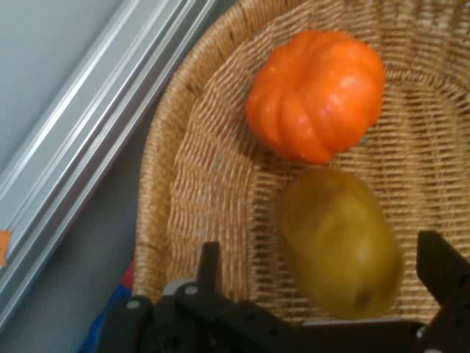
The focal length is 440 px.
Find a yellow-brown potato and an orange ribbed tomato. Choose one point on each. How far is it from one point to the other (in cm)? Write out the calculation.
Yellow-brown potato: at (339, 242), depth ≈ 23.0 cm
Orange ribbed tomato: at (316, 92), depth ≈ 24.2 cm
Offset in the image plane ≈ 8.0 cm
Depth offset = 24.2 − 23.0 = 1.2 cm
Distance = √(offset in the image plane² + depth offset²) = √(8.0² + 1.2²) = 8.1 cm
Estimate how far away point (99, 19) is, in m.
0.37
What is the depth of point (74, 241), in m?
0.35
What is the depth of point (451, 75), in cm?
29.6
